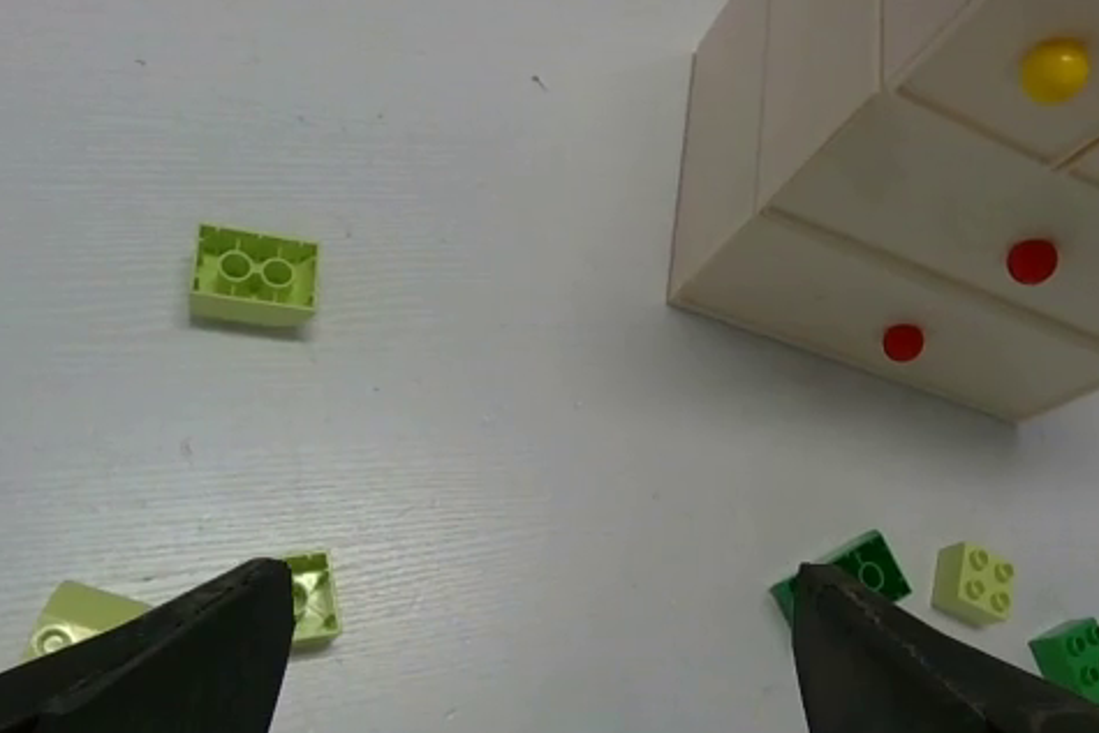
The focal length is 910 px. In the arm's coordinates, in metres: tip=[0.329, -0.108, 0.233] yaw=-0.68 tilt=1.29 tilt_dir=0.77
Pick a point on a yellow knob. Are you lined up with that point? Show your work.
Yellow knob: at (1058, 68)
Spot straight below the gripper: (335, 725)
Error right in the picture ≈ 0.166 m
Error up in the picture ≈ 0.182 m
Picture right, in the arm's axes = (cos(yaw), sin(yaw)) = (cos(-0.68), sin(-0.68)) = (0.778, -0.629)
Picture up, in the arm's axes = (-sin(yaw), cos(yaw)) = (0.629, 0.778)
Move = error right · picture right + error up · picture up = 0.166 · (0.778, -0.629) + 0.182 · (0.629, 0.778) = (0.244, 0.037) m
Target = tip + move = (0.329, -0.108) + (0.244, 0.037) = (0.573, -0.071) m
Distance to move = √(0.244² + 0.037²) = 0.247 m
Lined up (within 0.02 m)? 0.247 ≥ 0.02, so no
